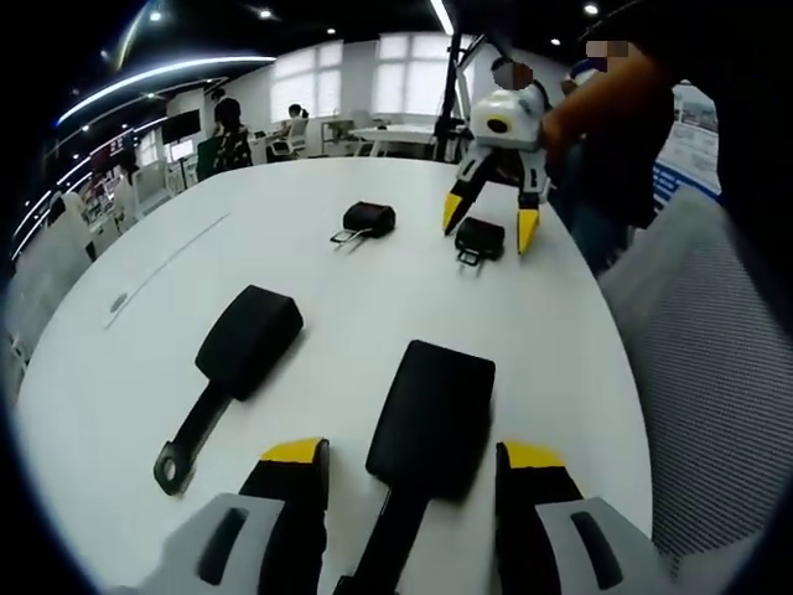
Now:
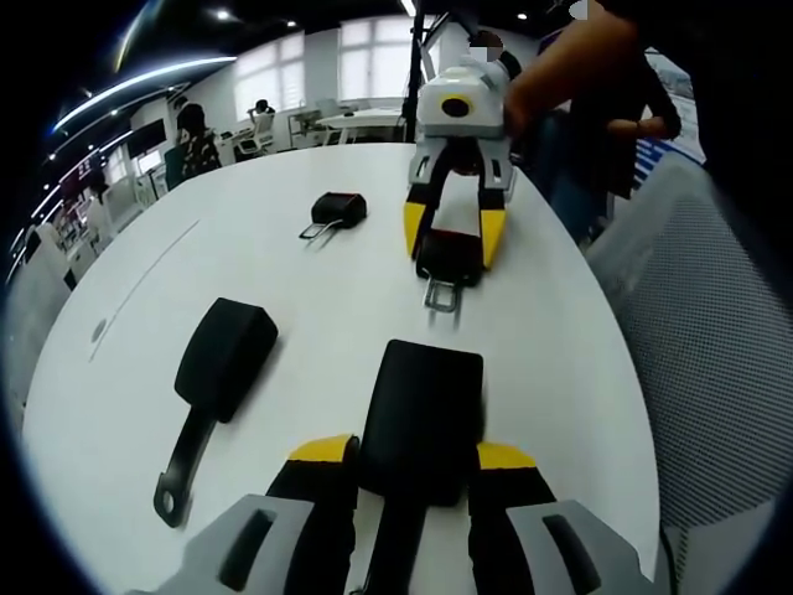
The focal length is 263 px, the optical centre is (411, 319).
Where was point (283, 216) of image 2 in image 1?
[312, 219]
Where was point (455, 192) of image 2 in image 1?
[480, 213]
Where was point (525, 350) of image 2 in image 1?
[534, 363]
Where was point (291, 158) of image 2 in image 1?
[322, 164]
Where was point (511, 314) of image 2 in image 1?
[523, 330]
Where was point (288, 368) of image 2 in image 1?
[309, 358]
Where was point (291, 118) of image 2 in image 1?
[325, 125]
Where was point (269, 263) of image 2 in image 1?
[299, 261]
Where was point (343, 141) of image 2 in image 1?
[375, 154]
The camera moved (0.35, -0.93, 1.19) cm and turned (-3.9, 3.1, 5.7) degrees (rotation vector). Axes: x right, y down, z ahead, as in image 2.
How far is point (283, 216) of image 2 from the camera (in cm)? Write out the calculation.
In image 1: (312, 219)
Lens distortion: too large to triangulate
Estimated depth ≈ 28.9 cm
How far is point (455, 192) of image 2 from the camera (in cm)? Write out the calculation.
In image 1: (480, 213)
Lens distortion: too large to triangulate
Estimated depth ≈ 33.4 cm
